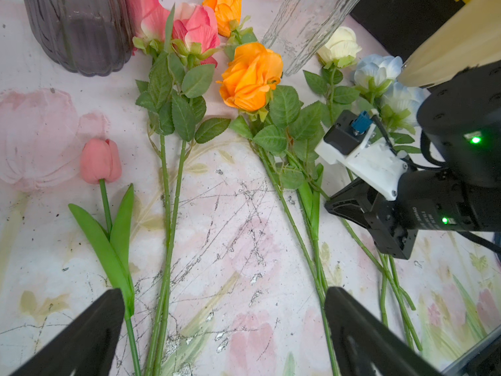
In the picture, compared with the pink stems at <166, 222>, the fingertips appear lower.
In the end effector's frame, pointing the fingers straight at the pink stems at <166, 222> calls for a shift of 64 mm to the left and 68 mm down.
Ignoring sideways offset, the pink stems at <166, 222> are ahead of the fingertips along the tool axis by 137 mm.
